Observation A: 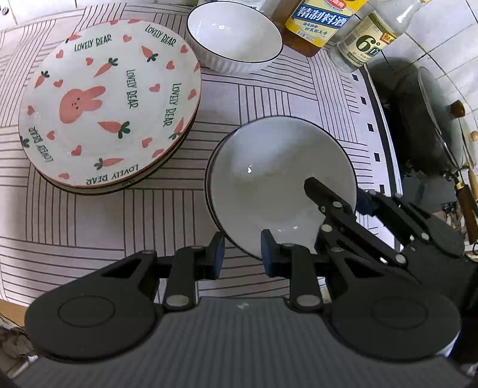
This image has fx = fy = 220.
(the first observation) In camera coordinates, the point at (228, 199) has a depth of 157 mm.
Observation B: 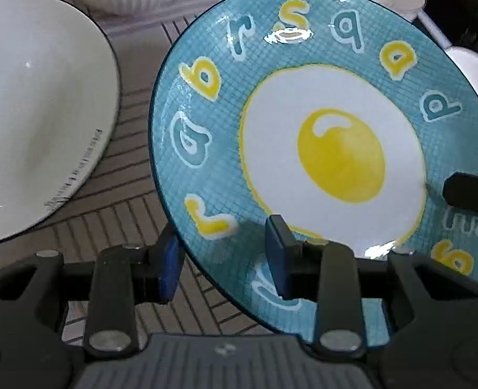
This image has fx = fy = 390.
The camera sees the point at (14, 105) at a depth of 238 mm.
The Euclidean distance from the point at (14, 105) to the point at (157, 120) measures 156 mm.
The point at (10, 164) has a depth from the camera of 224 mm.
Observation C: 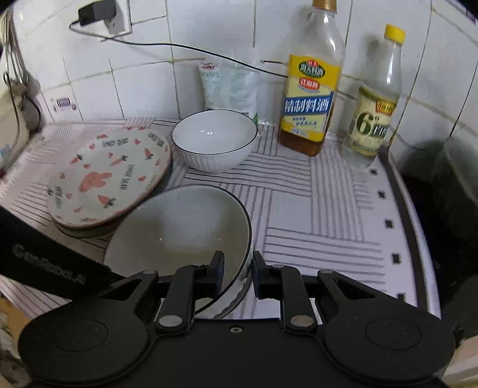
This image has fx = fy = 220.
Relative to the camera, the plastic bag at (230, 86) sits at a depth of 324 mm.
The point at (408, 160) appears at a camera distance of 390 mm.
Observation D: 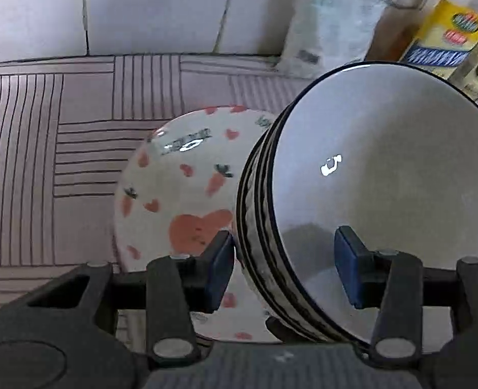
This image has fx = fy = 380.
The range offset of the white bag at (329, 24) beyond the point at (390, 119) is 197 mm.
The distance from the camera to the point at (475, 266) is 83 mm.
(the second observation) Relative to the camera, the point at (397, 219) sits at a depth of 191 mm.
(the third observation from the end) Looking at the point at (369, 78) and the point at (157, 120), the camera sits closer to the point at (157, 120).
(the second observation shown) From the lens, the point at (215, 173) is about 167 mm away.
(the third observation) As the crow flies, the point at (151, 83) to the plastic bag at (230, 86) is 182 mm.
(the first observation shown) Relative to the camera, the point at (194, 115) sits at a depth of 199 mm.
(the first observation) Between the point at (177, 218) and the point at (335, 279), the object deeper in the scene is the point at (177, 218).
